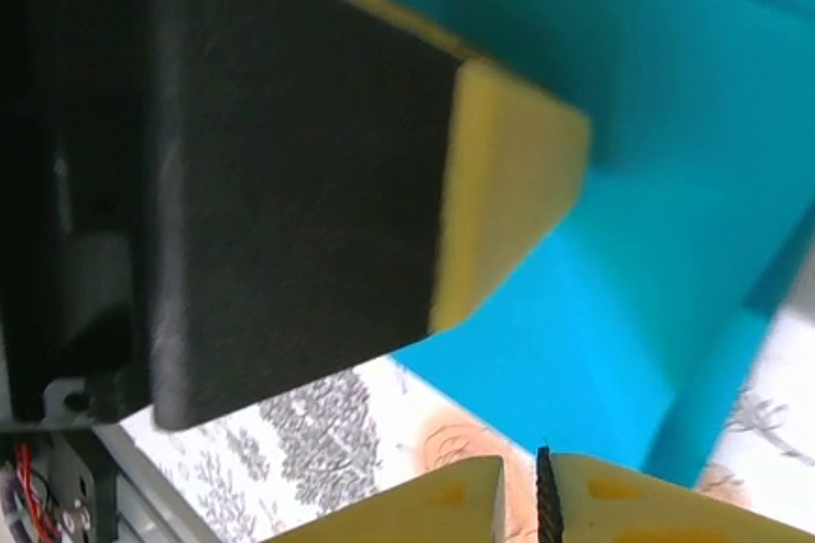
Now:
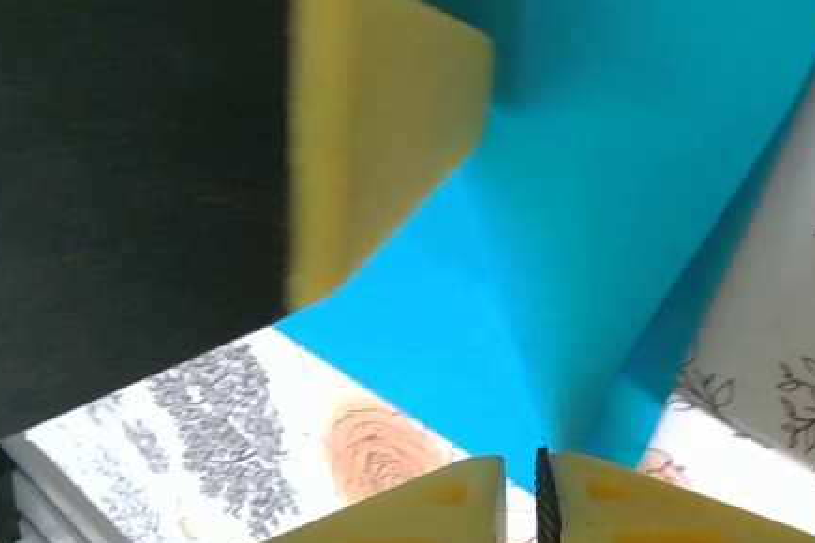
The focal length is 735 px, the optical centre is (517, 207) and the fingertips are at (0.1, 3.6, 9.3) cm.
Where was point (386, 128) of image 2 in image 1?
[510, 193]
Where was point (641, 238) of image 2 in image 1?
[708, 283]
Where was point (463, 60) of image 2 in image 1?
[568, 140]
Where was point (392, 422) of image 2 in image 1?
[481, 436]
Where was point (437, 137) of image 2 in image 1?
[545, 199]
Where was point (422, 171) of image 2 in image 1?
[531, 226]
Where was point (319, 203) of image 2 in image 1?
[459, 250]
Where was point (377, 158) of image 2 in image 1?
[501, 216]
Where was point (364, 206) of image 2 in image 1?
[488, 254]
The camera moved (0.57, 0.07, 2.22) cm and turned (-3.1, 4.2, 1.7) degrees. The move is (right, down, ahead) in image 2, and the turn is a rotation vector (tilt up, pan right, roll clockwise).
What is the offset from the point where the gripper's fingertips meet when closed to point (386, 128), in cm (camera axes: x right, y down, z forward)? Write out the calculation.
Match in image 1: (510, 193)
Lens distortion: small
Without the rotation = (510, 193) rotated by (3.1, -4.2, -1.7) degrees = (455, 154)
Shift in x = 455 - 386 = 69 px
Pixels from centre = 455 - 517 = -62 px
Depth = (focal length * move right - pixels from centre * move ahead) / shift = (735 * 0.57 - (-62) * 2.22) / 69 = (418.95 - (-137.64)) / 69 = 556.59 / 69 = 8.1 cm
Right of the camera = (x - centre x) * depth / focal length = (386 - 517) * 8.1 / 735 = -1.4 cm
Down from the camera = (y - centre y) * depth / focal length = (128 - 207) * 8.1 / 735 = -0.9 cm
From the fingertips = (right, down, depth) - fingertips = (-1.4, -0.9, 8.1) - (0.1, 3.6, 9.3) = (-1.5, -4.5, -1.2) cm
Between the fingers? no
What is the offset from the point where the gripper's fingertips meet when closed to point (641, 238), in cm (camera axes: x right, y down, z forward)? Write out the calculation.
Match in image 1: (708, 283)
Lens distortion: small
Without the rotation = (708, 283) rotated by (3.1, -4.2, -1.7) degrees = (652, 237)
Shift in x = 652 - 641 = 11 px
Pixels from centre = 652 - 517 = 135 px
Depth = (focal length * move right - pixels from centre * move ahead) / shift = (735 * 0.57 - 135 * 2.22) / 11 = (418.95 - 299.7) / 11 = 119.25 / 11 = 10.8 cm
Right of the camera = (x - centre x) * depth / focal length = (641 - 517) * 10.8 / 735 = 1.8 cm
Down from the camera = (y - centre y) * depth / focal length = (238 - 207) * 10.8 / 735 = 0.5 cm
From the fingertips = (right, down, depth) - fingertips = (1.8, 0.5, 10.8) - (0.1, 3.6, 9.3) = (1.7, -3.1, 1.5) cm
Between the fingers? no
